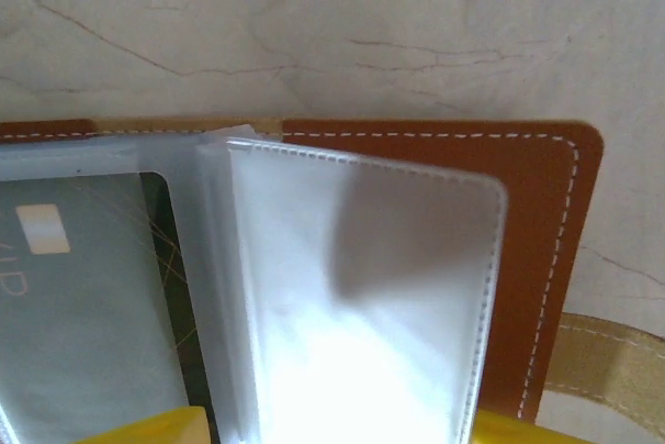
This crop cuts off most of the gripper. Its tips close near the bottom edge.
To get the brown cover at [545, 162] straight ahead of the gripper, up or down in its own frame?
up
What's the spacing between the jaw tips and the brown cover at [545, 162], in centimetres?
about 7.3 centimetres
